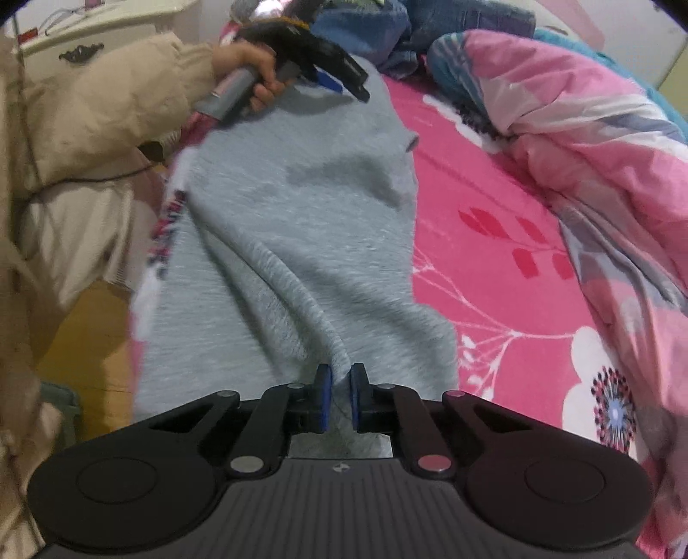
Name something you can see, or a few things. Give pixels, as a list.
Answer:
- beige sleeve [86,121]

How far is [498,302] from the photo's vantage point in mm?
304

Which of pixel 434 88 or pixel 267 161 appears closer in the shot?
pixel 267 161

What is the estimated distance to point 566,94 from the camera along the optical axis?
1.030ft

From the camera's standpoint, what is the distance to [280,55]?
27.0cm

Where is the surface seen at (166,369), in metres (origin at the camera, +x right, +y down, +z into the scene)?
(-0.113, 0.048, 0.184)

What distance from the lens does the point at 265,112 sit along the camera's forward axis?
325mm

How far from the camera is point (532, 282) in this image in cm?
34.1

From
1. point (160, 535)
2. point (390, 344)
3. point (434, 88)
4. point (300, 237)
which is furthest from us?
point (434, 88)

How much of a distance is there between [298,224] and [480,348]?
191 millimetres

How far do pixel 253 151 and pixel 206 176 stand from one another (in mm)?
62

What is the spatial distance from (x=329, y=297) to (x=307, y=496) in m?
0.180

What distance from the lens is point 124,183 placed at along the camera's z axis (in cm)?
30.4

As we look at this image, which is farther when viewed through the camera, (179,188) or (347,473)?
(179,188)

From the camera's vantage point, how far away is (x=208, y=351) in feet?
0.644

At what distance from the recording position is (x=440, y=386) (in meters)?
0.199

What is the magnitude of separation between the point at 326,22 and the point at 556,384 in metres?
0.692

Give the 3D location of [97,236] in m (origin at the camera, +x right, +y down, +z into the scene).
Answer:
(-0.281, -0.068, 0.291)
